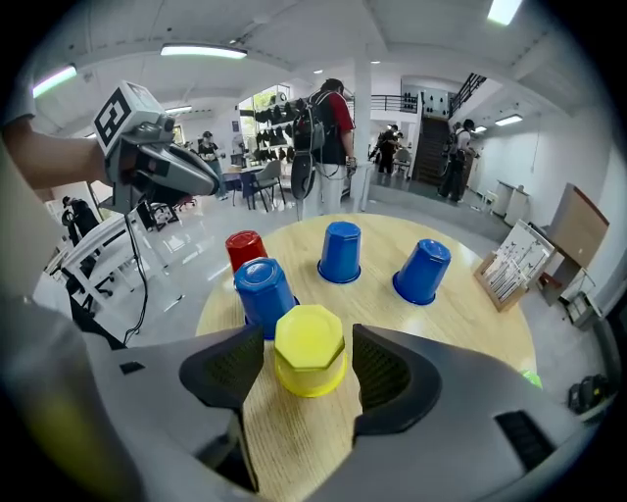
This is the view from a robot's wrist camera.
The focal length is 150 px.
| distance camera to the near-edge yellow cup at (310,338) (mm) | 89 |
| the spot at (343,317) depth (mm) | 181 |
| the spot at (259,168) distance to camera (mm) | 2133 |
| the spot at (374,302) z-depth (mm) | 197 |
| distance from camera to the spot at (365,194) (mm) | 2155 |
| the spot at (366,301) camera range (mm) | 198 |
